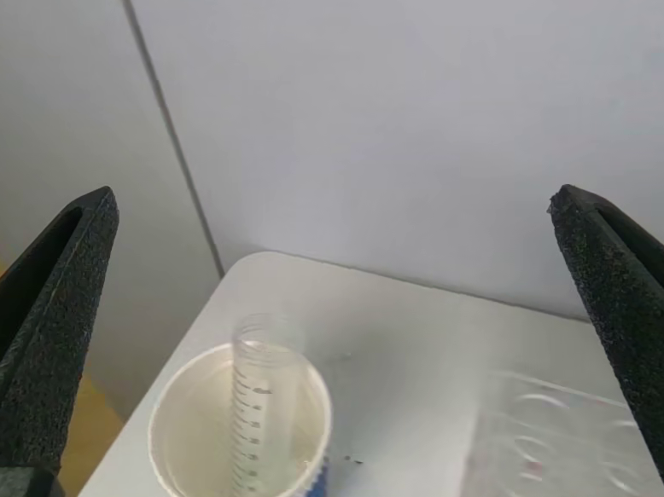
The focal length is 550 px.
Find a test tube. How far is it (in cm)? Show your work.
Position in the image: (267, 339)
Edges: (232, 411), (296, 411)
Apparent size = 296 - 232 = 64 px
Actual size ≈ 3.0 cm
Distance = focal length · actual size / apparent size = 550 · 3.0 / 64 = 25.8 cm
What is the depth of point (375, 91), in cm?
31.0
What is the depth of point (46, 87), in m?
0.456
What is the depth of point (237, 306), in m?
0.409
